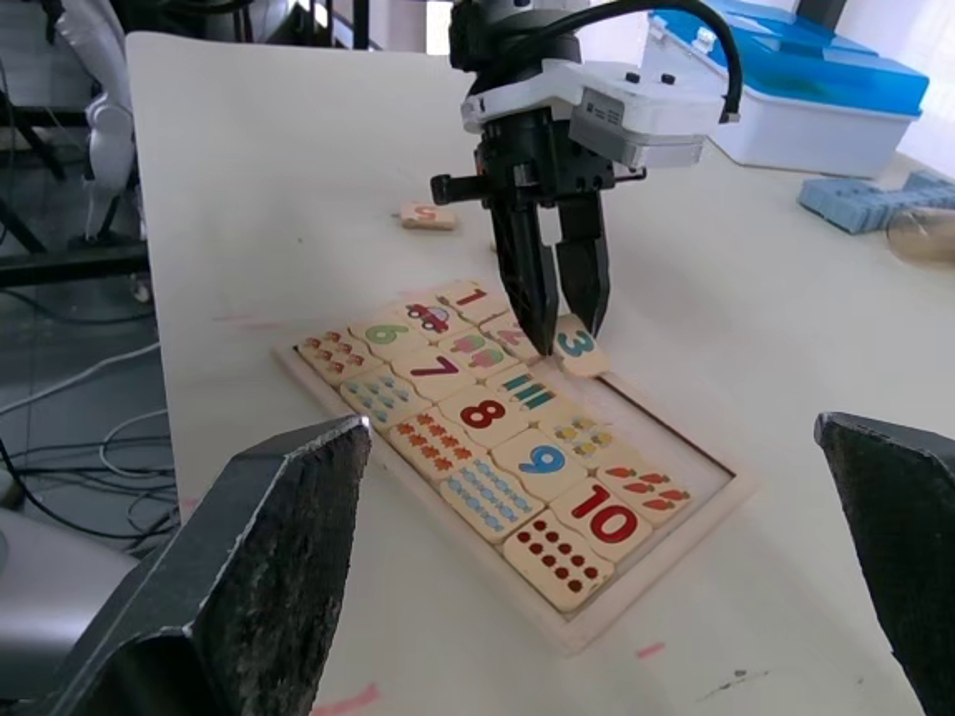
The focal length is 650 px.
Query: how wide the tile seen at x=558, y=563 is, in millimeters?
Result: 36 millimeters
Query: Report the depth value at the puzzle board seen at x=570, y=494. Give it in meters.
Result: 0.265 meters
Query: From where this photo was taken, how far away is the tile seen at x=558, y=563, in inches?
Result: 9.4 inches
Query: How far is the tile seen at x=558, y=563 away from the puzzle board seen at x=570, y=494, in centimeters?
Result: 3.5 centimeters
